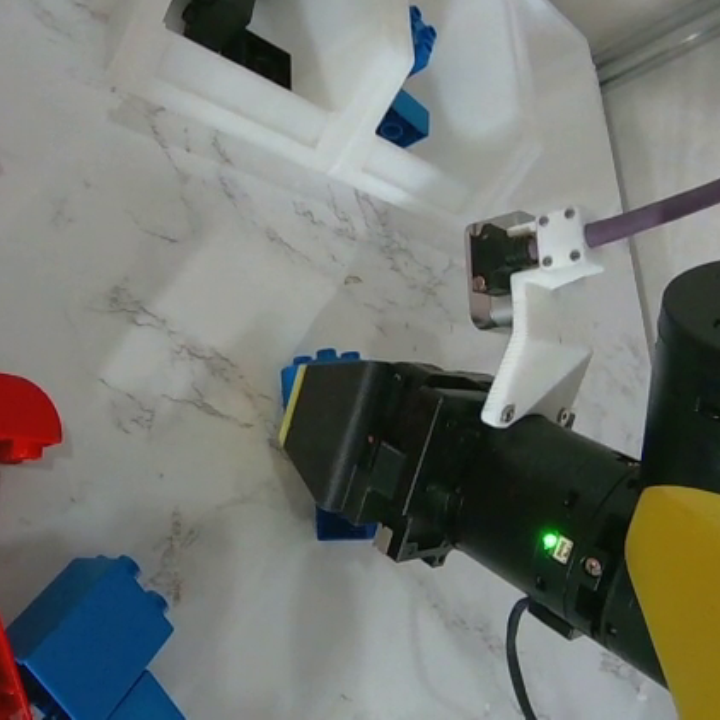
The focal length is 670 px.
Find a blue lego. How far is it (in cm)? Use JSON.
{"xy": [84, 642], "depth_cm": 19.6}
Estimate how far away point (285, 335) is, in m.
0.327
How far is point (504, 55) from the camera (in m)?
0.405
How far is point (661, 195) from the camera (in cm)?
72.0
